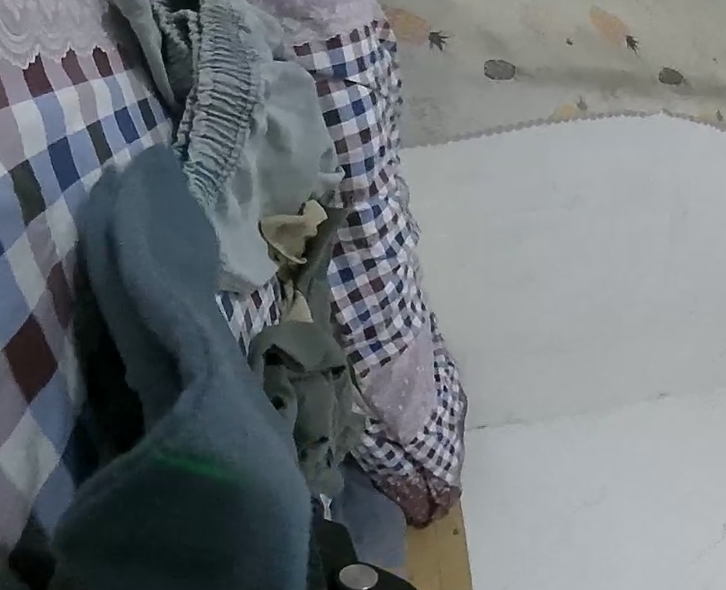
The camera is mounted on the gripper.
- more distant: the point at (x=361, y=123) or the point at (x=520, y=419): The point at (x=520, y=419)
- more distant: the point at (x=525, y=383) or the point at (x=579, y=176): The point at (x=525, y=383)
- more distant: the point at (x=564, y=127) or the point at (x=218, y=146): The point at (x=564, y=127)
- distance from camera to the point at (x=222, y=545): 0.06 m
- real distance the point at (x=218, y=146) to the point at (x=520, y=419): 1.73 m
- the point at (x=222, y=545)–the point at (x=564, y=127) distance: 1.44 m
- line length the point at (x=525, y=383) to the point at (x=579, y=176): 0.76 m
